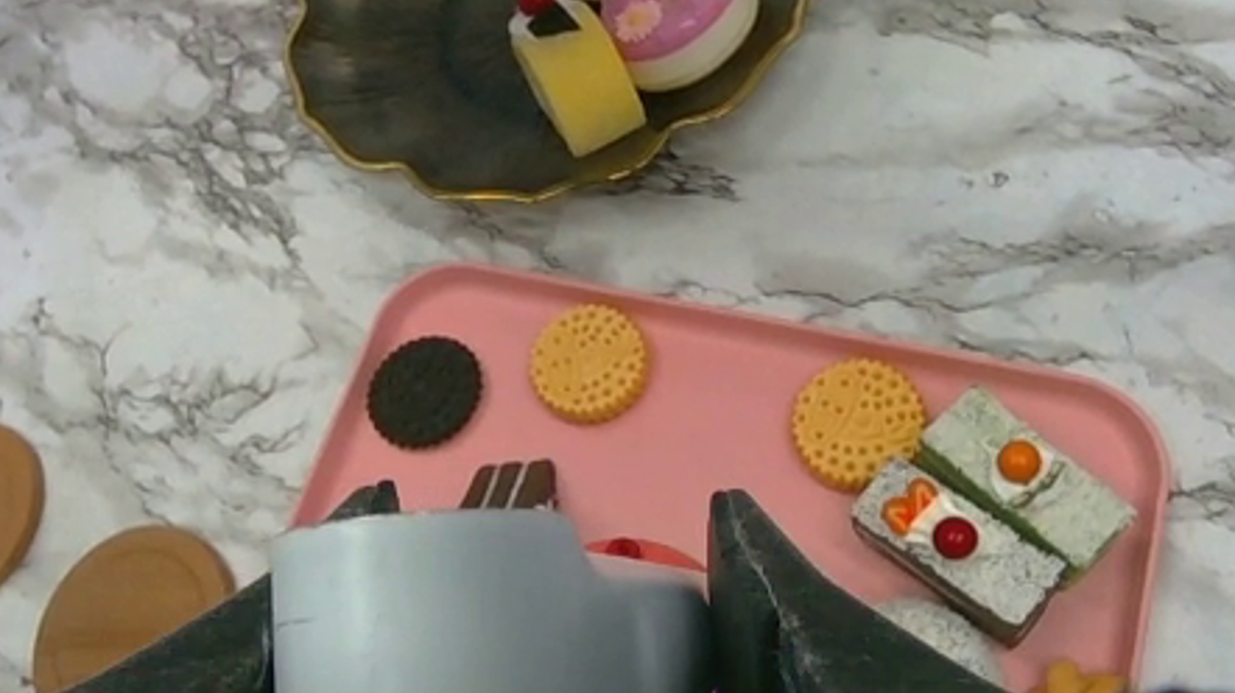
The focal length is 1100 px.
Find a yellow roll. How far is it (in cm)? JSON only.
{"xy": [574, 68], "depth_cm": 43.6}
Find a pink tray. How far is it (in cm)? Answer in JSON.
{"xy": [641, 473], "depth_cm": 41.6}
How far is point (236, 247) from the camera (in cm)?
51.4
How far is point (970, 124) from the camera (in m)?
0.446
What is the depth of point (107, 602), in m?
0.444
